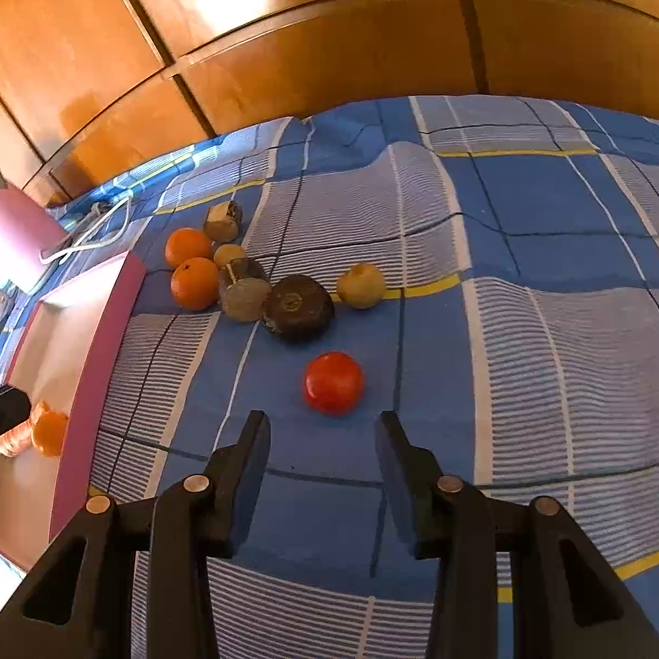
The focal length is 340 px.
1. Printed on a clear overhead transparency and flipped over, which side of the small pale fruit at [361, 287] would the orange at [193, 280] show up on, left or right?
right
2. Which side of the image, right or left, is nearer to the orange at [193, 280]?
left
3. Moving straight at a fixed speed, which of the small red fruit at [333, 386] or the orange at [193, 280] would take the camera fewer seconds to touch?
the small red fruit
